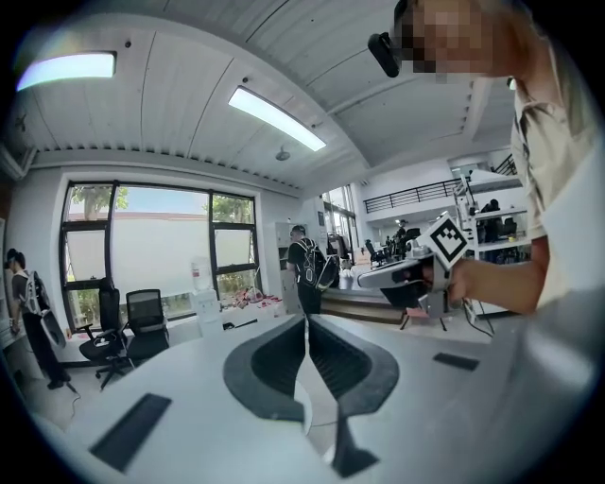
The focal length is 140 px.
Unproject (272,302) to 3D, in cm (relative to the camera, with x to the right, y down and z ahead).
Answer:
(-52.7, 101.1, 226.4)

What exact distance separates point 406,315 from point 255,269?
9.566 ft

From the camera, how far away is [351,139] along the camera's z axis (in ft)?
5.570

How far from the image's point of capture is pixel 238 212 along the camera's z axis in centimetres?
282.4

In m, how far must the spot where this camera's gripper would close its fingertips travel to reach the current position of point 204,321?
2.242

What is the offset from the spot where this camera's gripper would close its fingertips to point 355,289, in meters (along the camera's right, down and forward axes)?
(1.211, 1.038, 3.019)

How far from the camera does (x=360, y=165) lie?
248.7 cm

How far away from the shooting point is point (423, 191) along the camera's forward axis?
5430mm

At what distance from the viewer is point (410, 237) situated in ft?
7.936

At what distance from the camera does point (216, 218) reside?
2446mm

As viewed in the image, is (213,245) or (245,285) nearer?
(213,245)

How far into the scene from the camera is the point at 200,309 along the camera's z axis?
1.565 metres

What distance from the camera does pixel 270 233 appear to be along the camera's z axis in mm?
2634

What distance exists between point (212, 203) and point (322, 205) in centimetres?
331.6

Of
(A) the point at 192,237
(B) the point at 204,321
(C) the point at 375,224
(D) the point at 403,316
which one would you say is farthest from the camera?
(C) the point at 375,224

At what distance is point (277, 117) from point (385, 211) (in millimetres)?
7370

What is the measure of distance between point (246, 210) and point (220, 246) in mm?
980

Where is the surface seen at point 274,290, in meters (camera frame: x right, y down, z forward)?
(-0.557, 0.903, 2.591)

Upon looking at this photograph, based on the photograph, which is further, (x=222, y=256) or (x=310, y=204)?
(x=310, y=204)

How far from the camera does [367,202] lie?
24.668 ft

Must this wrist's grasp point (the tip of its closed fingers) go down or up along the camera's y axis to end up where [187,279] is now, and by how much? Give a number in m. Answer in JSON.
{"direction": "down", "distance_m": 0.557}

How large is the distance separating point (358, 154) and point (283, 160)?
1241mm

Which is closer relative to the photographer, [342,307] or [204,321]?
[204,321]

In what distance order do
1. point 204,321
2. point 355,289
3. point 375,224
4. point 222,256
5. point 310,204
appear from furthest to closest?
1. point 375,224
2. point 310,204
3. point 355,289
4. point 222,256
5. point 204,321

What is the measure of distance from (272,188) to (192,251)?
6.793 ft

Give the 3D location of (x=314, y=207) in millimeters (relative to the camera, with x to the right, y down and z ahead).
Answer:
(319, -1098, 4248)

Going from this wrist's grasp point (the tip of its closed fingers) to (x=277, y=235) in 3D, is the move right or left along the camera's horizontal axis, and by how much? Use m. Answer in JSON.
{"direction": "left", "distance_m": 0.490}
